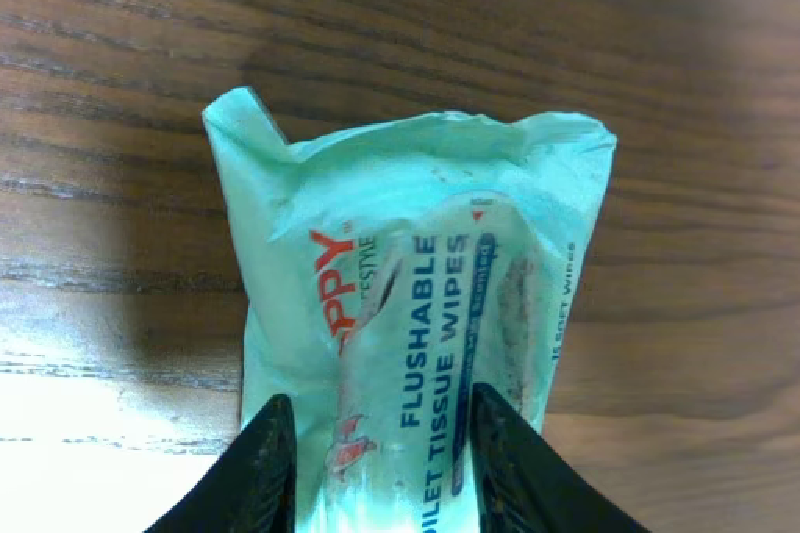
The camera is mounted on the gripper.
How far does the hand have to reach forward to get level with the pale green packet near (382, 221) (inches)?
Approx. 0.4 in.
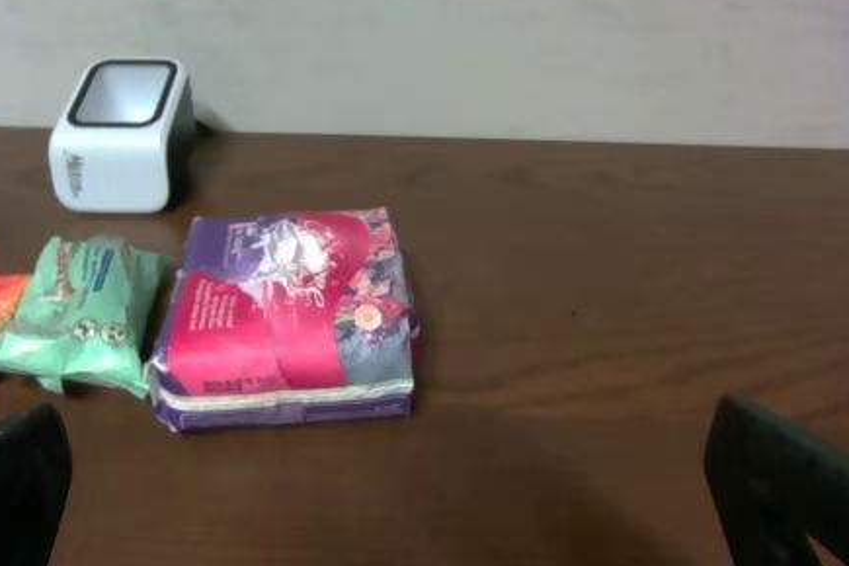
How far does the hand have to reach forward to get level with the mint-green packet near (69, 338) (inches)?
Approx. 7.5 in.
